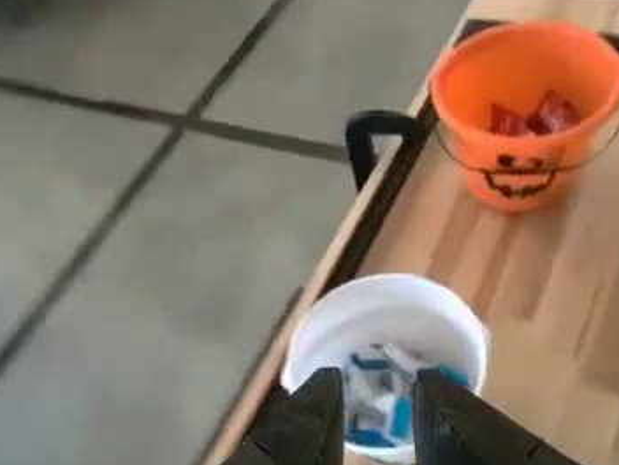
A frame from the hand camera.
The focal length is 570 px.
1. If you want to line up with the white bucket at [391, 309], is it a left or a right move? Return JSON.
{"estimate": "right"}
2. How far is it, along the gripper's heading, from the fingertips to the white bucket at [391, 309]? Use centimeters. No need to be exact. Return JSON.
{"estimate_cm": 36}
